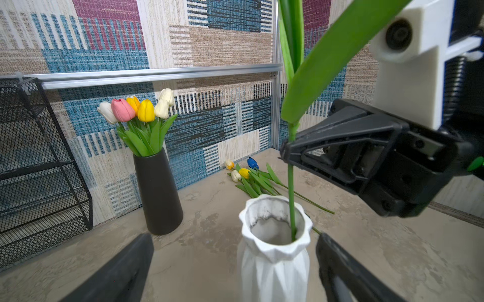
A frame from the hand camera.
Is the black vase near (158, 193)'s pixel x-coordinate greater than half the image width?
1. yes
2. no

2

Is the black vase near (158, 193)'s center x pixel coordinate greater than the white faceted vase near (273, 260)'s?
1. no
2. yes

1

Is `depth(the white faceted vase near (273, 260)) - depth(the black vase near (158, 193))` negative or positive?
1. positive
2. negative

2

